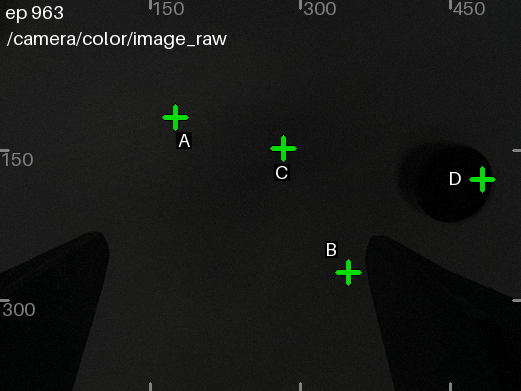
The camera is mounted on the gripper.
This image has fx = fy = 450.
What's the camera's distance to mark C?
276 mm
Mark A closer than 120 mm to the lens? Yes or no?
no
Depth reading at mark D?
254 mm
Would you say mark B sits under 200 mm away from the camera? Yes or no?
no
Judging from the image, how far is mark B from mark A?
147 mm
